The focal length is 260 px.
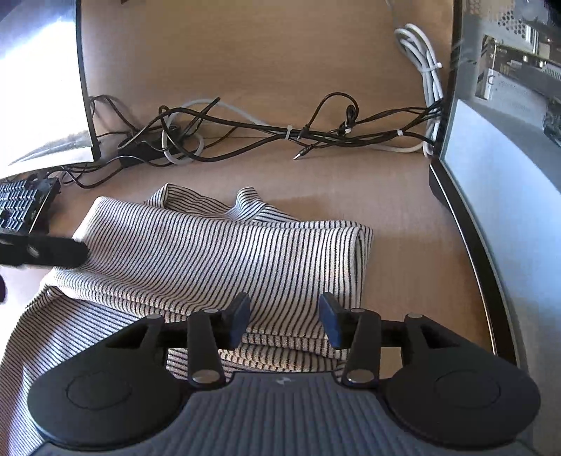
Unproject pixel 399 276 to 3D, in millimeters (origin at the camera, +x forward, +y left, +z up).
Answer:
(199, -94, -32)

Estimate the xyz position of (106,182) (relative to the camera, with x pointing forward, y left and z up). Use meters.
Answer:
(0.338, 0.284, 0.087)

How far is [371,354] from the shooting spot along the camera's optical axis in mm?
64

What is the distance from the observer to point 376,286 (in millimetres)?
194

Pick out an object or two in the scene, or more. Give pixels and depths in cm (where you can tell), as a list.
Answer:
- keyboard (21, 207)
- glass-sided computer case (508, 196)
- desk (403, 281): 19.6 cm

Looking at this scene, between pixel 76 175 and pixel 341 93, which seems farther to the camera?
pixel 76 175

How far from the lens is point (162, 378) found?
0.168 ft

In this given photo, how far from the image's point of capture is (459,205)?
21.3 cm

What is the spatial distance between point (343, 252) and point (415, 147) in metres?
0.271

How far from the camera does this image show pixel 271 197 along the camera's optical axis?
281mm

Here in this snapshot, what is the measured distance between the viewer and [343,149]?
34.9 centimetres

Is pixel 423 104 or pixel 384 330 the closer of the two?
pixel 384 330

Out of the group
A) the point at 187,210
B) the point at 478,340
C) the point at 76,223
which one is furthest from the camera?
the point at 76,223

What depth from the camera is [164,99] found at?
359 mm

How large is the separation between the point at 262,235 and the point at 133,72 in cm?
39.8

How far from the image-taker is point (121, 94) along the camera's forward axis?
360 mm

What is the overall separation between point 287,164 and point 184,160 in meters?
0.148

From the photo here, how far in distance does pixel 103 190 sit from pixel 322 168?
1.054 feet
